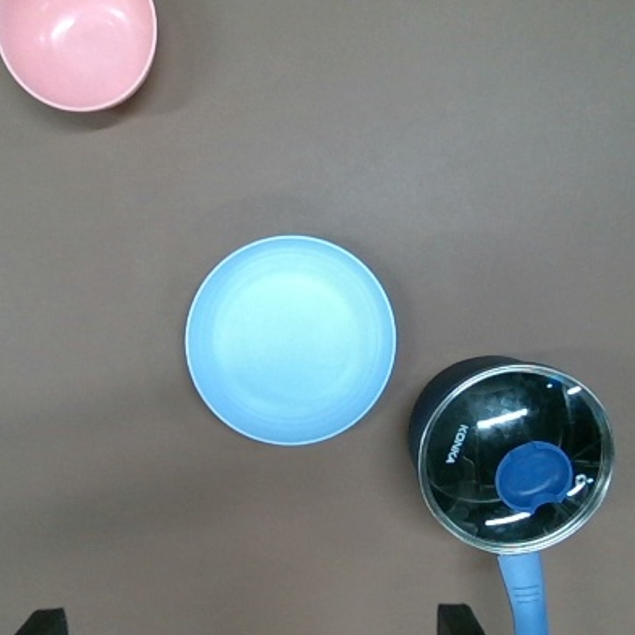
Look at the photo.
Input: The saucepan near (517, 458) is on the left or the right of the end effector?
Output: Right
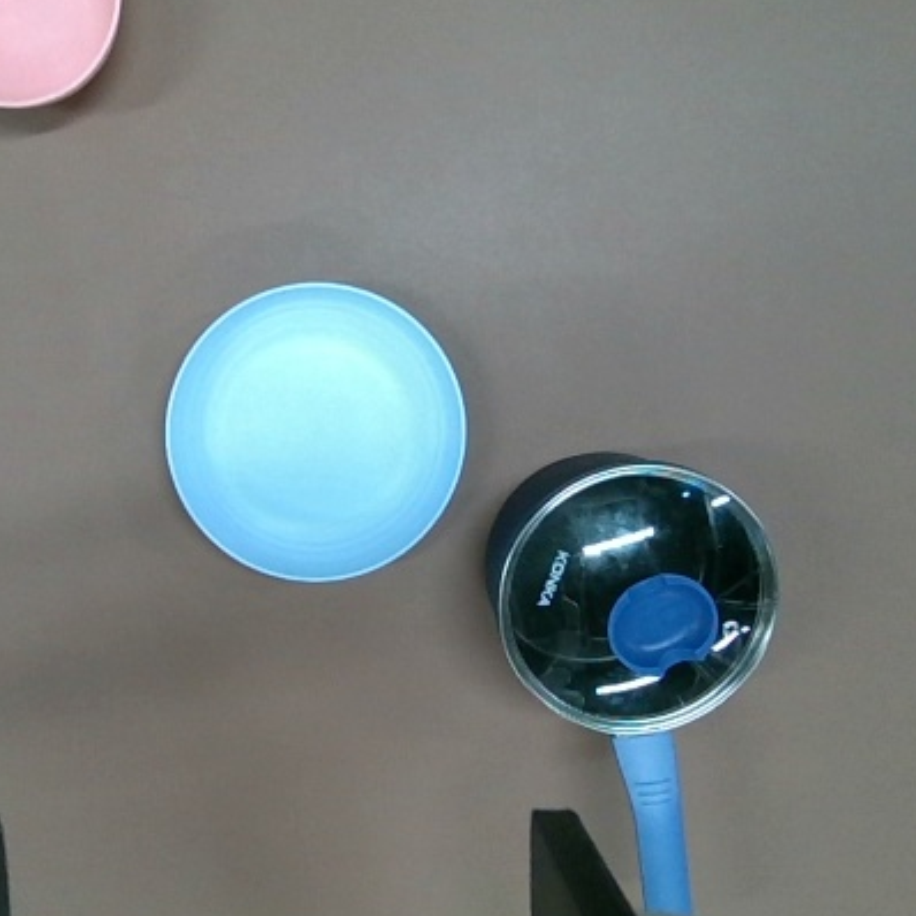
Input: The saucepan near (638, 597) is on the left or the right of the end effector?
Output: Right
